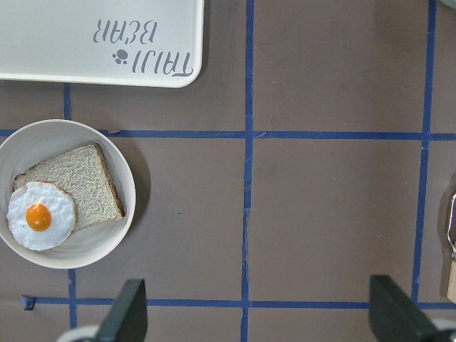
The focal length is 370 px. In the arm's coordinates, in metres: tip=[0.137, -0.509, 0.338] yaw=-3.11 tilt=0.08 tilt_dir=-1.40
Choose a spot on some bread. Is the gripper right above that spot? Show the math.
Bread: at (80, 171)
Spot straight below the gripper: (240, 186)
Gap right in the picture ~ -0.212 m
Gap up in the picture ~ 0.026 m
Picture right, in the arm's axes = (cos(yaw), sin(yaw)) = (cos(-3.11), sin(-3.11)) = (-1.000, -0.032)
Picture up, in the arm's axes = (-sin(yaw), cos(yaw)) = (0.032, -1.000)
Move = gap right * picture right + gap up * picture up = -0.212 * (-1.000, -0.032) + 0.026 * (0.032, -1.000) = (0.213, -0.019) m
Goal = tip + move = (0.137, -0.509) + (0.213, -0.019) = (0.350, -0.528) m
Distance to move = sqrt(0.213**2 + (-0.019)**2) = 0.214 m
Lined up (within 0.02 m)? 0.214 >= 0.02, so no
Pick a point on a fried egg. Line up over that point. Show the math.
Fried egg: at (41, 215)
Spot straight below the gripper: (240, 186)
Gap right in the picture ~ -0.261 m
Gap up in the picture ~ -0.030 m
Picture right, in the arm's axes = (cos(yaw), sin(yaw)) = (cos(-3.11), sin(-3.11)) = (-1.000, -0.032)
Picture up, in the arm's axes = (-sin(yaw), cos(yaw)) = (0.032, -1.000)
Move = gap right * picture right + gap up * picture up = -0.261 * (-1.000, -0.032) + (-0.030) * (0.032, -1.000) = (0.260, 0.038) m
Goal = tip + move = (0.137, -0.509) + (0.260, 0.038) = (0.397, -0.471) m
Distance to move = sqrt(0.260**2 + 0.038**2) = 0.263 m
Already lined up (within 0.02 m)? 0.263 >= 0.02, so no
